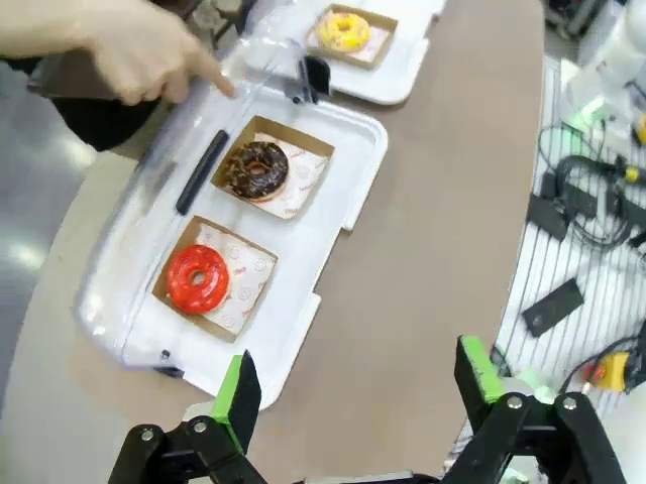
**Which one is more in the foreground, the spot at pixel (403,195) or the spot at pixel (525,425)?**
spot at pixel (525,425)

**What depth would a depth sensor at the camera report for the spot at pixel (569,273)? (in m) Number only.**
0.626

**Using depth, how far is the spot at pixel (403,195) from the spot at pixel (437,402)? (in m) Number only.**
0.301

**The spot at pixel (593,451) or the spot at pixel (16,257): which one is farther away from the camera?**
spot at pixel (16,257)

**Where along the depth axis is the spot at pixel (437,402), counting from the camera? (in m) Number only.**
0.453

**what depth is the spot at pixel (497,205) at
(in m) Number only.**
0.517

